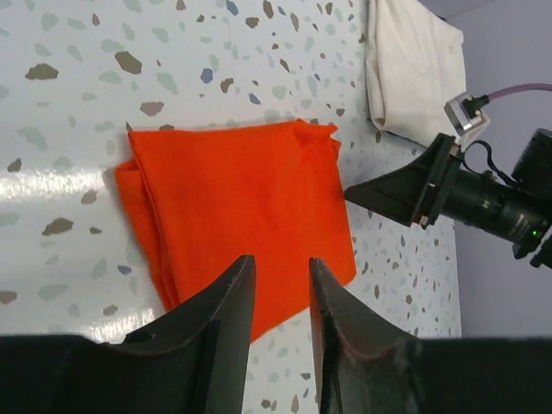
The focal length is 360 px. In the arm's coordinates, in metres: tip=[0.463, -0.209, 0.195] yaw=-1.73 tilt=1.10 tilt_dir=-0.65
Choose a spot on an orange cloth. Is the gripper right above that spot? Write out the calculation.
Orange cloth: at (209, 197)
Where the gripper would land: (127, 243)
Gap right in the image: about 0.064 m
Gap up in the image: about 0.039 m
Image right, in the arm's axes = (cos(yaw), sin(yaw)) = (cos(-1.73), sin(-1.73)) = (-0.159, -0.987)
Image up, in the arm's axes = (-sin(yaw), cos(yaw)) = (0.987, -0.159)
Move = gap right * image right + gap up * image up = 0.064 * (-0.159, -0.987) + 0.039 * (0.987, -0.159) = (0.028, -0.069) m
New position = tip + move = (0.463, -0.209) + (0.028, -0.069) = (0.491, -0.278) m
Length of the move = sqrt(0.028^2 + (-0.069)^2) = 0.074 m
Lined up (within 0.02 m)? 0.074 >= 0.02, so no
